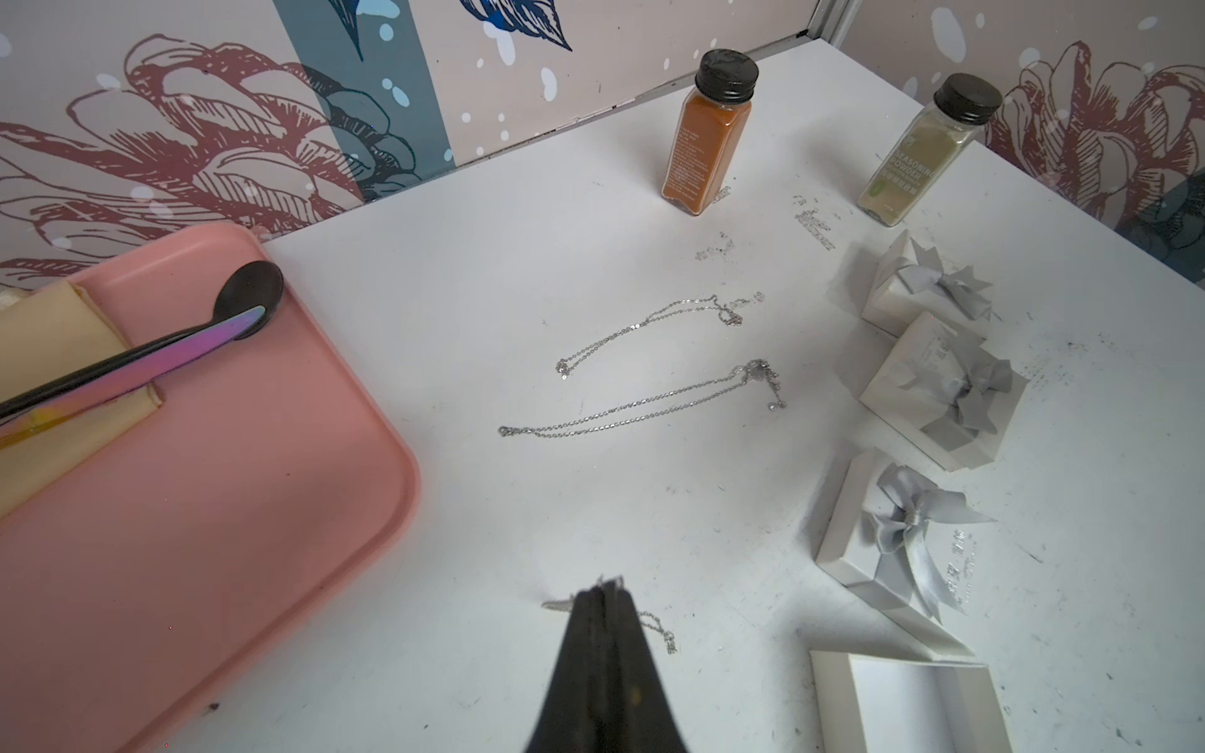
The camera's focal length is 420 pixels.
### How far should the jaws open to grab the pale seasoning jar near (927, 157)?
0.042 m

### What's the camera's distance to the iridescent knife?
0.262 m

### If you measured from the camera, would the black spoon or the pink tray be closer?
the pink tray

